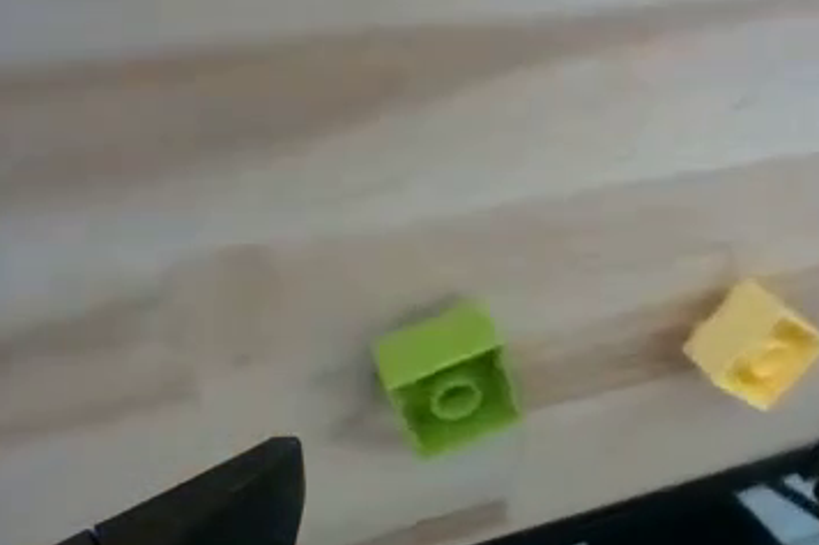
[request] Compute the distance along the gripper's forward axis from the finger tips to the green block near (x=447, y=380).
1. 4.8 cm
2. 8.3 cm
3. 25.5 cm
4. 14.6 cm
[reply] 2
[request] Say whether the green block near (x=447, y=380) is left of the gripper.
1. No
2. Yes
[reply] 2
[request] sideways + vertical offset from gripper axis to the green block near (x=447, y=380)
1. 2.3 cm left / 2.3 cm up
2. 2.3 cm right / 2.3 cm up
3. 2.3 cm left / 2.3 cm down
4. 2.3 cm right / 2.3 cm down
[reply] 3
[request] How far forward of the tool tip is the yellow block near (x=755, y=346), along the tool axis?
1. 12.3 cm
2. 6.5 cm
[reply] 1
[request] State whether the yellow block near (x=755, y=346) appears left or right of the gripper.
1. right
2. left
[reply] 1
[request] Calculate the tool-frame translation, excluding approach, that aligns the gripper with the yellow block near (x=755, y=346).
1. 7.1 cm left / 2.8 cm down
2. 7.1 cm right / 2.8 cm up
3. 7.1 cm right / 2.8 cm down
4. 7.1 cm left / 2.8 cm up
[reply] 3
